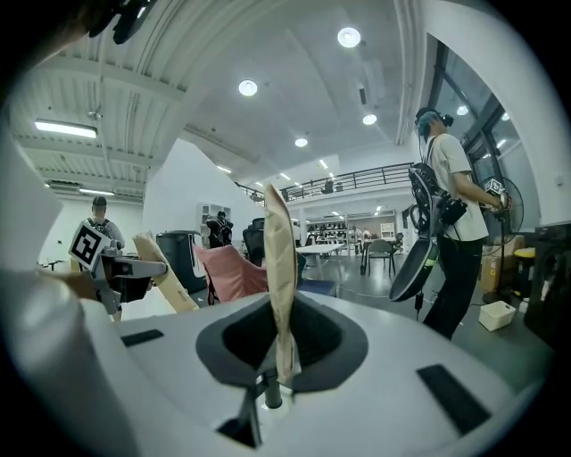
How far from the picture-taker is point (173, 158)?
245.9 cm

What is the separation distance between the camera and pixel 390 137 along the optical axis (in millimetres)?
4220

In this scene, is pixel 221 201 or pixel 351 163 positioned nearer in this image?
pixel 221 201

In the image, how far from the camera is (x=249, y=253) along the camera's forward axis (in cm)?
171.5

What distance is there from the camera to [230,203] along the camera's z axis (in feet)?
13.084

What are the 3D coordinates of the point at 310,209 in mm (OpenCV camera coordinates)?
(1220, -845, 6418)

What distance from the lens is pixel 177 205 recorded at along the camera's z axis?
2.548 metres

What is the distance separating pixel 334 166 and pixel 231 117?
18.212 ft

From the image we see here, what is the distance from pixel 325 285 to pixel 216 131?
705.6 cm

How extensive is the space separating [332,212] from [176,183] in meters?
6.468

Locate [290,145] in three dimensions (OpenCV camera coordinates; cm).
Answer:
(22.7, -393.7, 597.8)

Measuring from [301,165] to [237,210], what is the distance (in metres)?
4.752

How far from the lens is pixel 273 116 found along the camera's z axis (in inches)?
174.14

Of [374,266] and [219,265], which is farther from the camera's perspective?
[374,266]

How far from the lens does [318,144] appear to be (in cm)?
568.1

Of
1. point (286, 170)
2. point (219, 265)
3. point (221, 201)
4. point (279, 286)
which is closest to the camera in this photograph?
point (279, 286)

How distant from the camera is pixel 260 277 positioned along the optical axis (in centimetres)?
129.9

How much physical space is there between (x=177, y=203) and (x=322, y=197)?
5.230m

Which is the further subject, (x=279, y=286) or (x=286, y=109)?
(x=286, y=109)

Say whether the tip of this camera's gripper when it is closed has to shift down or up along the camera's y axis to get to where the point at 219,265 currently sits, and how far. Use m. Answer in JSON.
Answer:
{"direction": "down", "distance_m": 0.270}

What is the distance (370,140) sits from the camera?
4644 millimetres

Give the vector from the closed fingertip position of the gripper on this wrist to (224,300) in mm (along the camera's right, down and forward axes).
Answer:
(-537, 601, 942)

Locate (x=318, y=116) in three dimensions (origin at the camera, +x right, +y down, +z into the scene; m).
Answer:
(1.263, -4.314, 4.323)

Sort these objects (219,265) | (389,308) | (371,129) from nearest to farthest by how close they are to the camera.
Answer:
(219,265), (389,308), (371,129)

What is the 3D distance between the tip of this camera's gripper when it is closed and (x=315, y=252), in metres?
1.466

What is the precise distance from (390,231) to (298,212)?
4.740 meters

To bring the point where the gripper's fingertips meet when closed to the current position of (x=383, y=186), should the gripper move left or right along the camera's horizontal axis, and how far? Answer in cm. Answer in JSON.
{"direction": "right", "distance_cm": 374.3}
